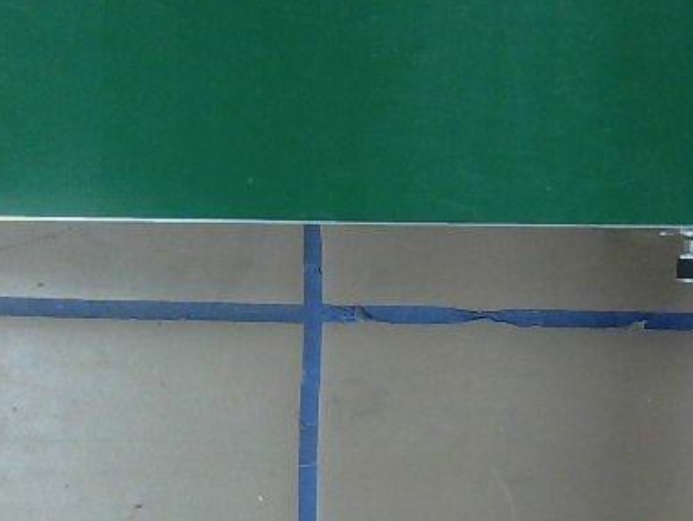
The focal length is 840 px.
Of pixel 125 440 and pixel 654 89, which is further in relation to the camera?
pixel 125 440

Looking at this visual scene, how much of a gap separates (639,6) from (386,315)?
0.195 m

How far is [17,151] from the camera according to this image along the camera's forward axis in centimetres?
37.7

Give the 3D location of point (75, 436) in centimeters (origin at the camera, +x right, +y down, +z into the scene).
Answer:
(-15.0, 9.7, 45.8)

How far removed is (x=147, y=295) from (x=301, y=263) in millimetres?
85

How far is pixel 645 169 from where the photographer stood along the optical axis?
0.382 m

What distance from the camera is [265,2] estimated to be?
0.378m

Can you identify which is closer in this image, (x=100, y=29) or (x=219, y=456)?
(x=100, y=29)

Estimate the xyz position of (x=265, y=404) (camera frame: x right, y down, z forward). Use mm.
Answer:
(-45, 79, 459)

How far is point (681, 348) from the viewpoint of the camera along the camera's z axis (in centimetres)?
46.0

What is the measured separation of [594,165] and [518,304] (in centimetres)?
10.3

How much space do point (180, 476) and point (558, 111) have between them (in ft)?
0.906

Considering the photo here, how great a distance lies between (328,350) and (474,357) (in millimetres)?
81

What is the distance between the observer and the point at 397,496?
1.518 ft

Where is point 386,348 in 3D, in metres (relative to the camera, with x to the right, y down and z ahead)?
(0.022, 0.048, 0.458)

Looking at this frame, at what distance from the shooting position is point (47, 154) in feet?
1.239

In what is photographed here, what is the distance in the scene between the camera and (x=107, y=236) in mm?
453

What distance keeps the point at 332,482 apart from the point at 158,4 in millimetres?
262

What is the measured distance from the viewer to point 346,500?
1.518ft

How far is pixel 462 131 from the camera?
380 millimetres

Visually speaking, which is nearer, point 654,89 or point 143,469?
point 654,89
